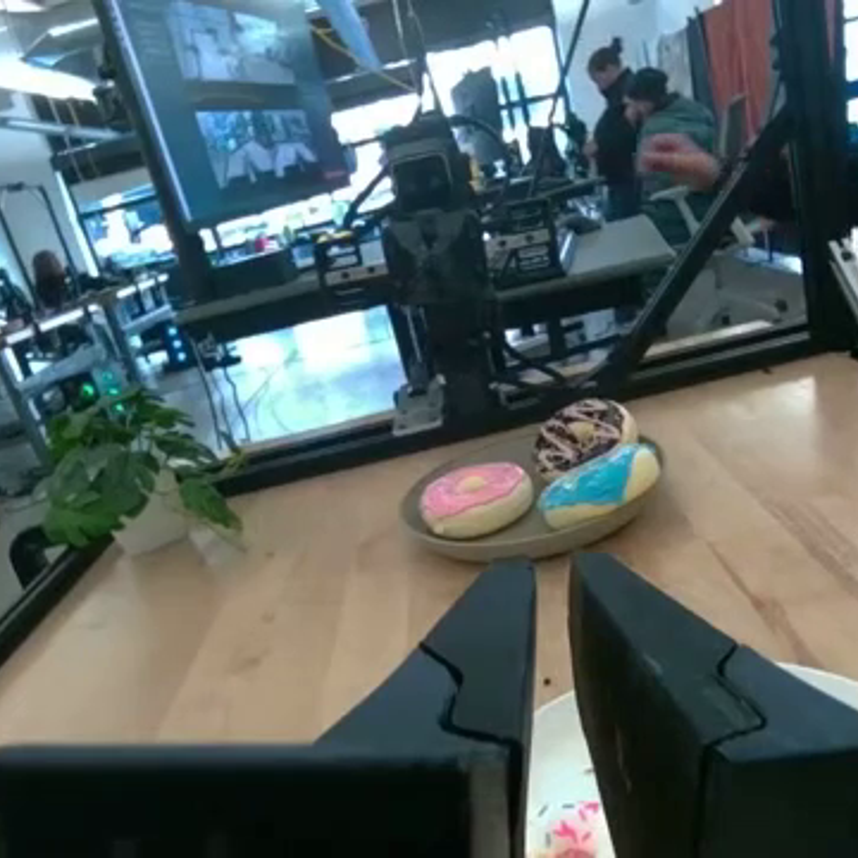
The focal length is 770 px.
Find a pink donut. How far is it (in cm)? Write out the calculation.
Position in the image: (477, 499)
Edge pixels: (423, 514), (530, 487)
Size in pixels = sqrt((530 - 423)^2 + (514 - 487)^2) = 110 px
True size ≈ 7.6 cm
Depth = focal length * true size / size in pixels = 770 * 7.6 / 110 = 53.2 cm
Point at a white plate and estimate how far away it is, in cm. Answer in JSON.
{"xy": [563, 782], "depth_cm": 32.0}
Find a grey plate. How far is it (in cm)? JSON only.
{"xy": [525, 539], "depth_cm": 48.6}
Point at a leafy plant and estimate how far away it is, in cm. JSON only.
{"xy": [117, 442], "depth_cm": 64.1}
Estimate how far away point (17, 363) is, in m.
3.710
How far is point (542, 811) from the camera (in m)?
0.306
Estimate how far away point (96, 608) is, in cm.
59.5
